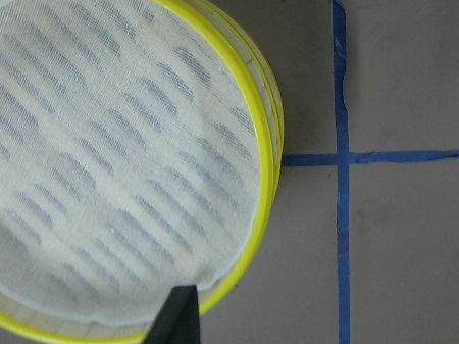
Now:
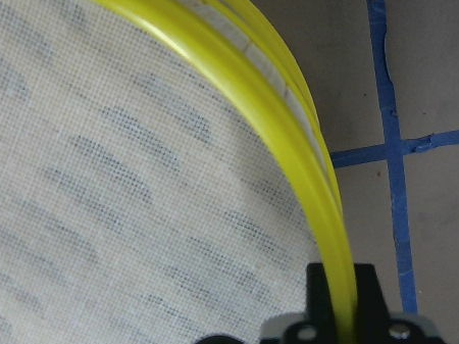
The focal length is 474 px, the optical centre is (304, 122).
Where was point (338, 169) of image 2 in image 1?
[298, 167]
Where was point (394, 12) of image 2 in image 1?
[352, 58]
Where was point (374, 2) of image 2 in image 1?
[338, 49]
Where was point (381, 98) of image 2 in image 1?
[337, 119]
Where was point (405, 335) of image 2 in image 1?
on the gripper
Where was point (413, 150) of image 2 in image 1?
[357, 161]
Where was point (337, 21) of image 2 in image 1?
[310, 60]
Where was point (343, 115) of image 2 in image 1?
[307, 128]
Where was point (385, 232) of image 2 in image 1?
[329, 220]
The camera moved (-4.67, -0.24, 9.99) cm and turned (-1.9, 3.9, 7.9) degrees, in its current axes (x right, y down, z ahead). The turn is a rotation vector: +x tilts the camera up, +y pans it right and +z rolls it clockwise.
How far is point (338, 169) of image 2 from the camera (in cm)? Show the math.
In image 1: (298, 167)
Lens distortion: small
With the camera's turn undone = (298, 167) rotated by (1.9, -3.9, -7.9) degrees = (271, 154)
Disparity in x = 271 - 338 = -67 px
Pixels from centre = 271 - 304 = -33 px
Depth = (focal length * move right - pixels from centre * move ahead) / disparity = (474 * (-4.67) - (-33) * 9.99) / (-67) = (-2213.58 - (-329.67)) / (-67) = -1883.91 / (-67) = 28.1 cm
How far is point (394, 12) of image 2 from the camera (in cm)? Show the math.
In image 1: (352, 58)
Lens distortion: small
With the camera's turn undone = (352, 58) rotated by (1.9, -3.9, -7.9) degrees = (310, 38)
Disparity in x = 310 - 394 = -84 px
Pixels from centre = 310 - 304 = 6 px
Depth = (focal length * move right - pixels from centre * move ahead) / disparity = (474 * (-4.67) - 6 * 9.99) / (-84) = (-2213.58 - 59.94) / (-84) = -2273.52 / (-84) = 27.1 cm
